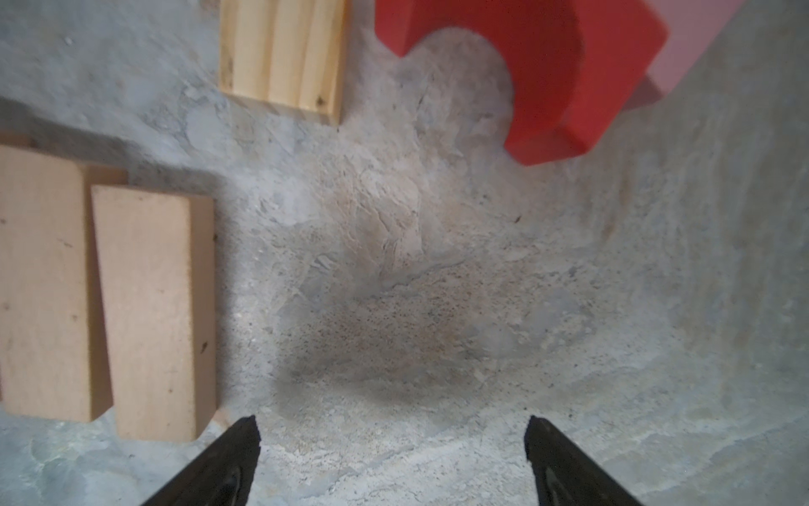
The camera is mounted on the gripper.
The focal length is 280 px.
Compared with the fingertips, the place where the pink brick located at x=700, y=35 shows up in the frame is higher.
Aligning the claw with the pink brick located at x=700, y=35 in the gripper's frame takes 85 mm to the right and 107 mm up.
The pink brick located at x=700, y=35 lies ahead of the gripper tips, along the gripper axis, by 33 mm.
